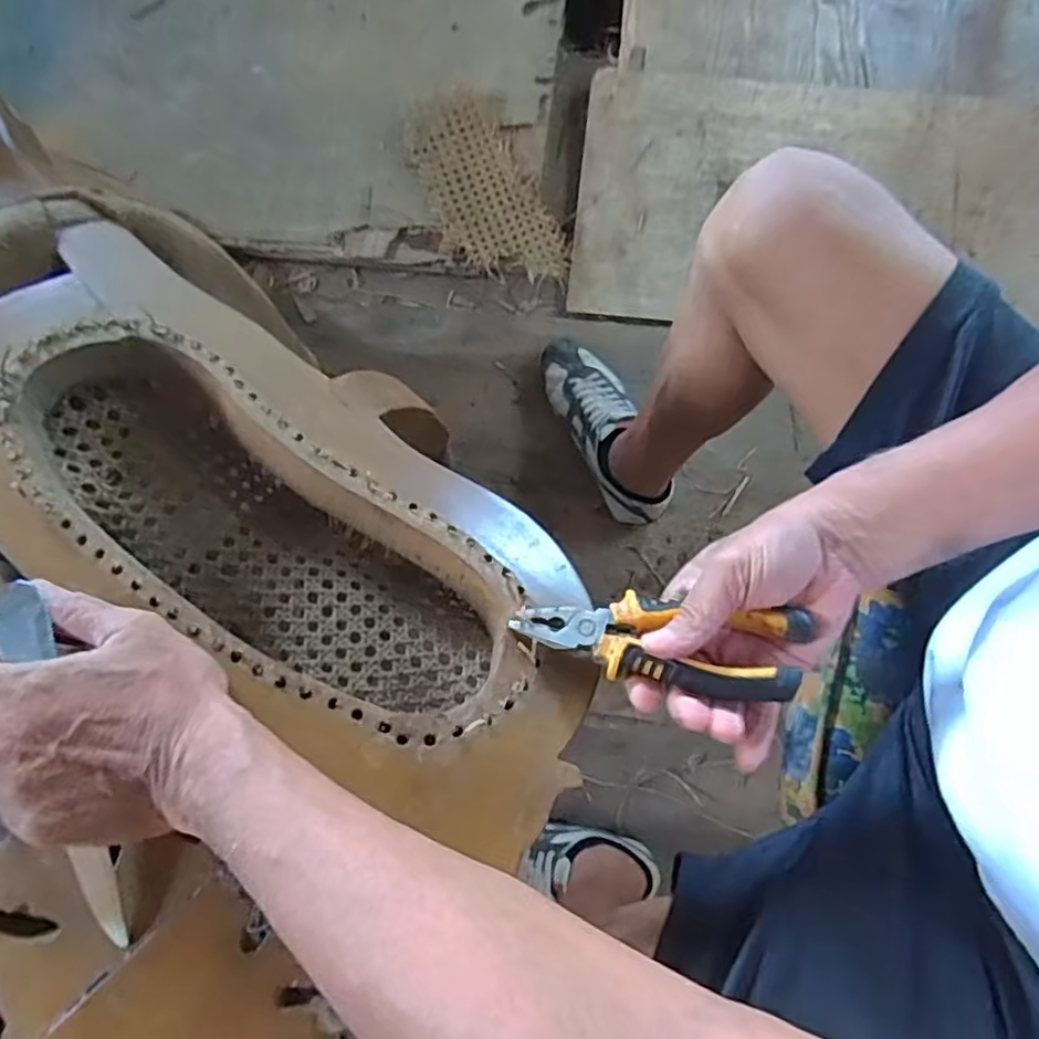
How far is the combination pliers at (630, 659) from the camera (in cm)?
38.8
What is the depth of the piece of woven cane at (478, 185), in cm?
101.6
